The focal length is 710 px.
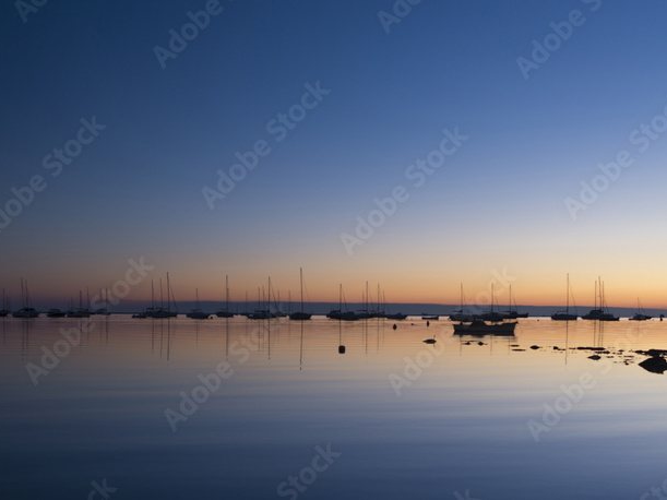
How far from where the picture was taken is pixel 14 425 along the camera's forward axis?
28409mm

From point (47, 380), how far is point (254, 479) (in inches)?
1073

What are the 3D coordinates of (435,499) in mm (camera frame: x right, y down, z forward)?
(2670, 6565, 18563)

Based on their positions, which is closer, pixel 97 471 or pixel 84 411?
pixel 97 471

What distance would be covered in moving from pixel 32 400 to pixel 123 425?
30.7ft

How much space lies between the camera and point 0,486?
1956 cm

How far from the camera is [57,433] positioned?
26.6m

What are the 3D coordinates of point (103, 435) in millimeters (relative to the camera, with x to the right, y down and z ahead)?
(-8693, 6994, 26563)

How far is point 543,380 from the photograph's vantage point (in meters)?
46.7

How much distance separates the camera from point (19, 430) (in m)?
27.2

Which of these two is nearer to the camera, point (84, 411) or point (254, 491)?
point (254, 491)

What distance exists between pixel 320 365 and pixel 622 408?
26872mm

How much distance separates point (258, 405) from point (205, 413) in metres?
3.30

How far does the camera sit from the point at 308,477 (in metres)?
21.0

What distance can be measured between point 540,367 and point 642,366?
7.91m

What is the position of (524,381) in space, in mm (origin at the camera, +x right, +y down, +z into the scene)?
(12476, 8607, 46147)

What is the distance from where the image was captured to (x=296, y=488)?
1985 centimetres

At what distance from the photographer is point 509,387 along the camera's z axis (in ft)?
142

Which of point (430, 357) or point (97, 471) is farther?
point (430, 357)

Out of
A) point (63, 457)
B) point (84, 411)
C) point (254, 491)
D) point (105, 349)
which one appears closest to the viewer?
point (254, 491)

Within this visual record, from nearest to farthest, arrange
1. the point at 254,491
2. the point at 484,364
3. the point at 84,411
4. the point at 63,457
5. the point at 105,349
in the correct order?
the point at 254,491 → the point at 63,457 → the point at 84,411 → the point at 484,364 → the point at 105,349

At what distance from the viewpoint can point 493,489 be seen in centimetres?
1987

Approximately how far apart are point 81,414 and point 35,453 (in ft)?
25.9
